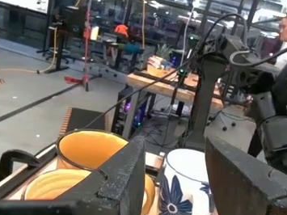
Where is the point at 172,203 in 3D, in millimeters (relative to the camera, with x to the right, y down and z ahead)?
(38, 124, 339)

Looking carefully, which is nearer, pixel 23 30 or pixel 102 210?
pixel 102 210

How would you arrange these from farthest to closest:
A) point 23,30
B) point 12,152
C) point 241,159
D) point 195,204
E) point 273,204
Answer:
point 23,30 > point 12,152 > point 195,204 > point 241,159 > point 273,204

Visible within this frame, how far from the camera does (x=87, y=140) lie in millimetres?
380

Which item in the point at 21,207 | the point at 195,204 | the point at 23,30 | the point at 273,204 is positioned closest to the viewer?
the point at 21,207

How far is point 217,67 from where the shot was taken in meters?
0.613

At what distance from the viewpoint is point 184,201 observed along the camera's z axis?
333 mm

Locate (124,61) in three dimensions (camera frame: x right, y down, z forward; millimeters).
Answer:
(-359, -857, 4909)

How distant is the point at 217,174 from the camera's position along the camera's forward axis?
0.089 meters

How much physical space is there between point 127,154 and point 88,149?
0.990 feet

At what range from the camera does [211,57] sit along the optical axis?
611 mm

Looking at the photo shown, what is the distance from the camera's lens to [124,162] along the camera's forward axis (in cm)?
8.0

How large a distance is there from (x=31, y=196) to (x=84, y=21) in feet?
15.050

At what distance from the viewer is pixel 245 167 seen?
0.244ft

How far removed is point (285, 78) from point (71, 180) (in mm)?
324

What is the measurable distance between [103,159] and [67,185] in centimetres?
13.3

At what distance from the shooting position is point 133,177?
7.3 cm

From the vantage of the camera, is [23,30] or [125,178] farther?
[23,30]

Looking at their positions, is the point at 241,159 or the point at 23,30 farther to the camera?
the point at 23,30

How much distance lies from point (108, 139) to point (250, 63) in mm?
267

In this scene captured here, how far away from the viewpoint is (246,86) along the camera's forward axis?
448mm

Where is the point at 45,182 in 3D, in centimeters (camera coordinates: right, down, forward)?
(-9.3, 7.2, 25.2)

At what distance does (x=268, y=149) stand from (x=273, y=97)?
92 millimetres
